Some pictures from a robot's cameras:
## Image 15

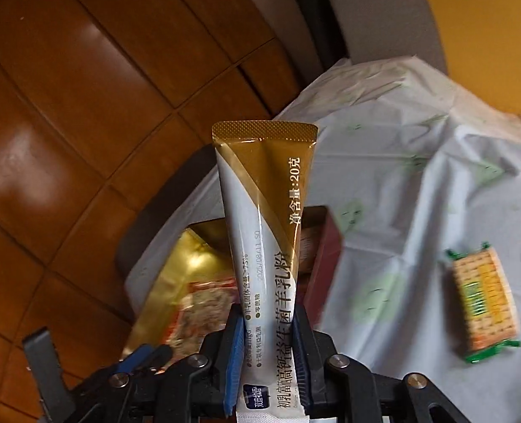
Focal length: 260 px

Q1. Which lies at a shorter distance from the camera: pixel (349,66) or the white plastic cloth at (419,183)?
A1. the white plastic cloth at (419,183)

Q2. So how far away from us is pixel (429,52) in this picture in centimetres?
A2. 59.1cm

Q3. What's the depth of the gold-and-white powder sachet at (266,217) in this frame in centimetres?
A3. 9.0cm

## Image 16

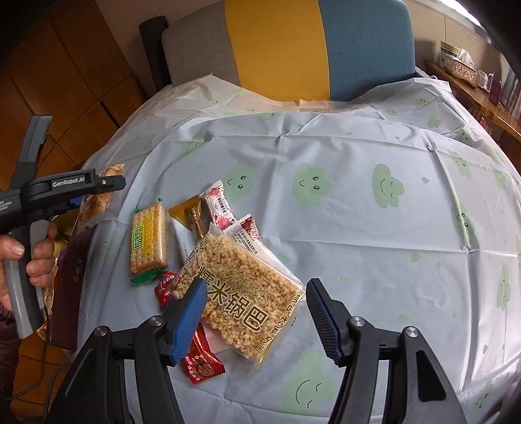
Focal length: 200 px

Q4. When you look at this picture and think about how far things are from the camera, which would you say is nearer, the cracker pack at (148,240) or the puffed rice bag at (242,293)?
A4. the puffed rice bag

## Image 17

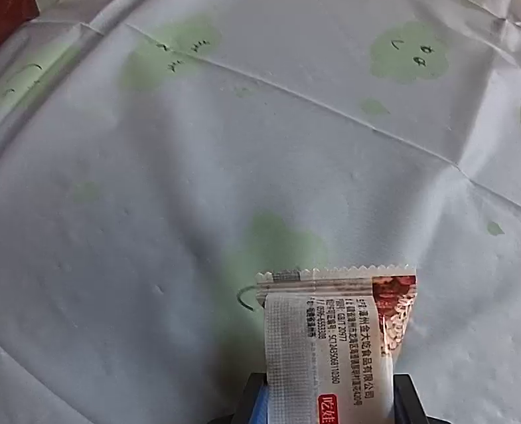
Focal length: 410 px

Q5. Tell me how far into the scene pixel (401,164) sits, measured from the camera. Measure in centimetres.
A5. 17.5cm

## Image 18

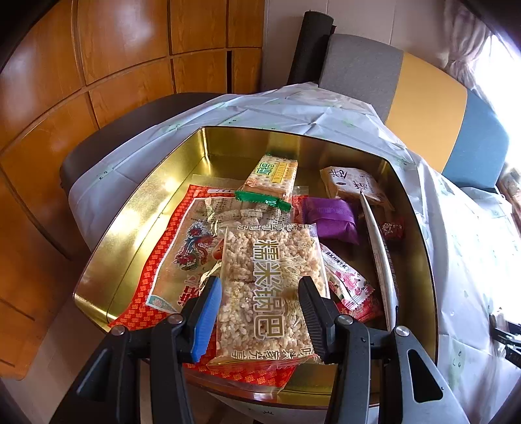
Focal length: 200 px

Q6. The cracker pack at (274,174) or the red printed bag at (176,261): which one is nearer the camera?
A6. the red printed bag

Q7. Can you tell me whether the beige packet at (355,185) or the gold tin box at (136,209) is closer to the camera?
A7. the gold tin box

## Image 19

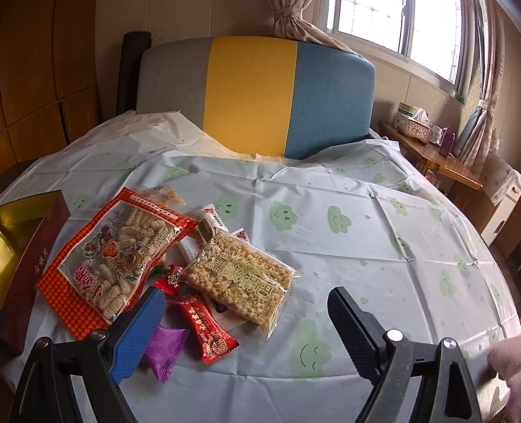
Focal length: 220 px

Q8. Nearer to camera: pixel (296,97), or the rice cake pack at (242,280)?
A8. the rice cake pack at (242,280)

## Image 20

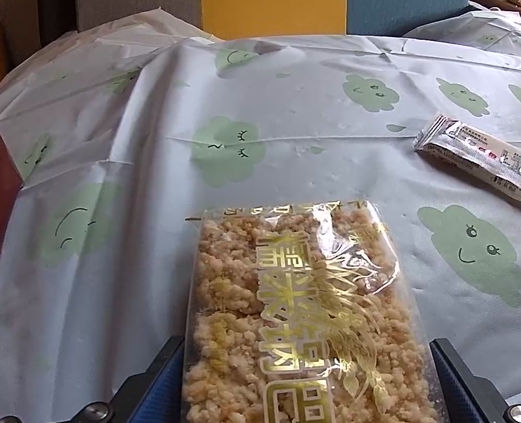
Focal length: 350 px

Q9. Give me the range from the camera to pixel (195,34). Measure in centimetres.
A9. 72.5cm

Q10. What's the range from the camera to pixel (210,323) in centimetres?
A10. 10.1cm

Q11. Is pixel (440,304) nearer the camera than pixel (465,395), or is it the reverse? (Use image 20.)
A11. pixel (465,395)

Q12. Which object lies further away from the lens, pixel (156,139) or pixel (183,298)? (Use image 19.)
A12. pixel (156,139)

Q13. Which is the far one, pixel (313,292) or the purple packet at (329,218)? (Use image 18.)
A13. the purple packet at (329,218)

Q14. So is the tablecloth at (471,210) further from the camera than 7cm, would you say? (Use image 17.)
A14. yes

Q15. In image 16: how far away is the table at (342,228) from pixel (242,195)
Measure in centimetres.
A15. 12.1cm

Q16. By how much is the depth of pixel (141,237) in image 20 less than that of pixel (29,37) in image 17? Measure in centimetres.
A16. 8.6cm

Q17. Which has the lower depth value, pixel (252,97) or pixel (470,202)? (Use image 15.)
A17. pixel (470,202)

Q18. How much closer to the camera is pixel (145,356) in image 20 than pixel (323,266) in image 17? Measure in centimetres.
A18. 3.5cm

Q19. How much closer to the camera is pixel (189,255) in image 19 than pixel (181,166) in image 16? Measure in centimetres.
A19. 4.4cm

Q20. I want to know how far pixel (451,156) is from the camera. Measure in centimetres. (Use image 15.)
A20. 27.0cm

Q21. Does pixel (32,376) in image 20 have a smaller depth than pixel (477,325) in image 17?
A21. yes

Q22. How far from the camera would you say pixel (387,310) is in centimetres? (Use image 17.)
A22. 11.5cm

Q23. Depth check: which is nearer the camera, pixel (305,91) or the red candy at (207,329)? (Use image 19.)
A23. the red candy at (207,329)

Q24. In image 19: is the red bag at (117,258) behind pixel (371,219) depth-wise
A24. no

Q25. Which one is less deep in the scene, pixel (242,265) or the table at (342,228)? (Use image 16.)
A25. pixel (242,265)

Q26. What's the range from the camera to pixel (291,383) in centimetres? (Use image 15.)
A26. 9.7cm

